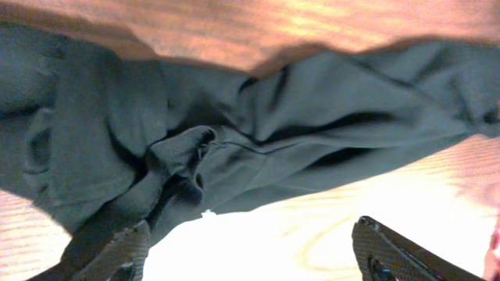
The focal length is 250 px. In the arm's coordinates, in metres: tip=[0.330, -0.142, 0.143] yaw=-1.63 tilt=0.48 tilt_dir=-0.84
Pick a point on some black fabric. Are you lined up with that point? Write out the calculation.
Black fabric: at (158, 140)
Spot straight below the gripper: (201, 167)
Error right in the picture ≈ -0.030 m
Error up in the picture ≈ 0.021 m
Picture right, in the arm's axes = (cos(yaw), sin(yaw)) = (cos(-1.63), sin(-1.63)) = (-0.059, -0.998)
Picture up, in the arm's axes = (-sin(yaw), cos(yaw)) = (0.998, -0.059)
Move = error right × picture right + error up × picture up = -0.030 × (-0.059, -0.998) + 0.021 × (0.998, -0.059) = (0.023, 0.029) m
New position = tip + move = (0.330, -0.142) + (0.023, 0.029) = (0.353, -0.113) m
Length of the move = √(0.023² + 0.029²) = 0.037 m
Lined up (within 0.02 m)? 0.037 ≥ 0.02, so no
